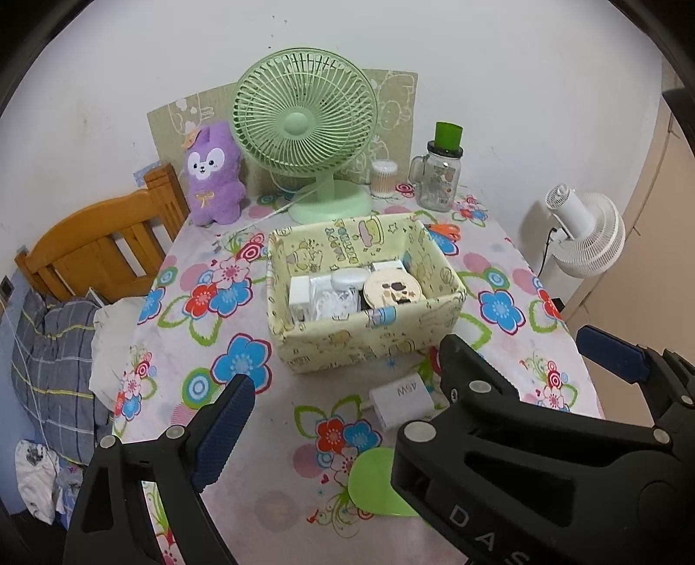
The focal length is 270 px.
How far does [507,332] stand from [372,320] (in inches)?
8.88

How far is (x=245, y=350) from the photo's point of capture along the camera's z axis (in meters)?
0.321

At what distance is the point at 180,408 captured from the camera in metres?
0.267

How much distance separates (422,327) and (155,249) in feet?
2.381

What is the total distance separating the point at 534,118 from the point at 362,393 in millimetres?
773

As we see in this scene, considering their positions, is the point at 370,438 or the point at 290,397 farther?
the point at 290,397

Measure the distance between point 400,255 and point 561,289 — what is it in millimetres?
1292

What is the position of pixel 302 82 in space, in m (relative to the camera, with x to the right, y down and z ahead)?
(-0.059, -0.274, 0.242)

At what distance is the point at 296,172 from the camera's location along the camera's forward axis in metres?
0.380

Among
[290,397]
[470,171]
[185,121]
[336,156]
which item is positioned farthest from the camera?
[470,171]

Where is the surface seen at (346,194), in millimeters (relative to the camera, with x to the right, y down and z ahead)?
(-8, -222, 512)

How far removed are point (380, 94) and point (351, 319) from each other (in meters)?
0.496

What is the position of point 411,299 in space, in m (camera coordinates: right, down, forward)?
(0.073, -0.005, 0.319)

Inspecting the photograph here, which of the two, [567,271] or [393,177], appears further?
[567,271]

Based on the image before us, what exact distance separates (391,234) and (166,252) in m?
0.664

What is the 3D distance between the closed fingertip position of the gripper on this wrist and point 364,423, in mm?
165

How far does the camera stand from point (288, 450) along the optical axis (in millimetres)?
247

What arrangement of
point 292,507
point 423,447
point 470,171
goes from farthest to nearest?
point 470,171
point 292,507
point 423,447

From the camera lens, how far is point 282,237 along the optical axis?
0.320 m

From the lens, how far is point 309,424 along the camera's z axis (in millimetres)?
265

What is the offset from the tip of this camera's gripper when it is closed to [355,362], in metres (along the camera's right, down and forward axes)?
(0.006, 0.034, 0.181)

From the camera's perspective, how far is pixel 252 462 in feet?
0.772

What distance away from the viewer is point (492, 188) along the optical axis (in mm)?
635

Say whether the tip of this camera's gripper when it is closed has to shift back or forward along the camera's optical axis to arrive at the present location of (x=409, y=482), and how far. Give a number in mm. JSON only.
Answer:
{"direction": "back", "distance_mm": 78}

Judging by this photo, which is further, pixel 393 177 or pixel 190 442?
pixel 393 177

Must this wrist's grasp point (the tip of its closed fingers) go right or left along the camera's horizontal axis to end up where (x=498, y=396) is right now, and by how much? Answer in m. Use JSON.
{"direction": "right", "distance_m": 0.041}

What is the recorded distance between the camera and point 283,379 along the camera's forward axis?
298mm
